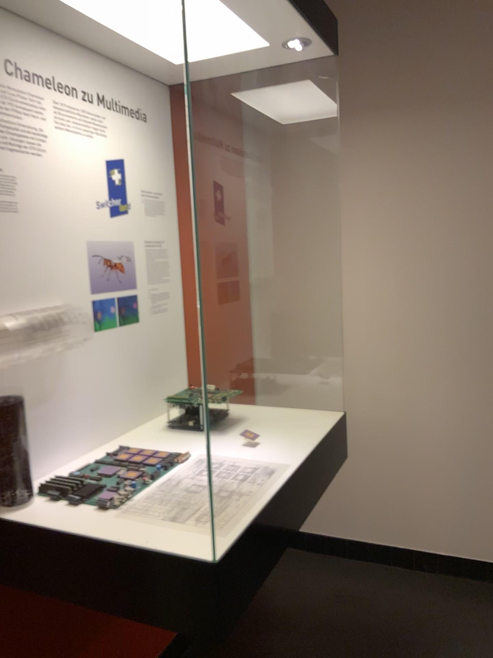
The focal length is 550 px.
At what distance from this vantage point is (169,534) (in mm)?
1028

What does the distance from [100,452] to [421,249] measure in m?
1.51

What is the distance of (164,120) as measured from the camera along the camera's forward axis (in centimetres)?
190

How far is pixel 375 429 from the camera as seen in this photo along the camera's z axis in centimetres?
244

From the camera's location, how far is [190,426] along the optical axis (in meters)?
1.63

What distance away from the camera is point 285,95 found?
181cm

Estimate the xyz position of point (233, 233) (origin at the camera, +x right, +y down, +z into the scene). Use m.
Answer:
(-0.05, -0.38, 2.36)

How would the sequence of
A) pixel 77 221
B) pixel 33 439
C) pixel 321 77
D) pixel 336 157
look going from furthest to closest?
pixel 336 157 > pixel 321 77 > pixel 77 221 > pixel 33 439

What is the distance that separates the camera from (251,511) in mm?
1126

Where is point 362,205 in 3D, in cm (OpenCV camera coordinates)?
(49, -49, 233)

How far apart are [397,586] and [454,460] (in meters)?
0.57

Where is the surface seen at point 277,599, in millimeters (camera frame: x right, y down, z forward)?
(129, 1123, 2236)

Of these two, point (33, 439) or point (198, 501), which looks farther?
point (33, 439)

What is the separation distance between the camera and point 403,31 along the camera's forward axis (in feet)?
7.21

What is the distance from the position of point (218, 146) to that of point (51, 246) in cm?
108

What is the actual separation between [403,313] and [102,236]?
1326 mm

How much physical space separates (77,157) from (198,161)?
76cm

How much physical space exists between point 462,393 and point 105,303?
1.59 m

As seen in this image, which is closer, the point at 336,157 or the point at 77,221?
the point at 77,221

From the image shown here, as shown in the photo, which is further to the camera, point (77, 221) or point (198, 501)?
point (77, 221)

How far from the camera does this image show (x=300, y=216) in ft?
8.05

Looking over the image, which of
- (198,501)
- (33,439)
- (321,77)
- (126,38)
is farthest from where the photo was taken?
(321,77)

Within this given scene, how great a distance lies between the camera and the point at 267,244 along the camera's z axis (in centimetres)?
254
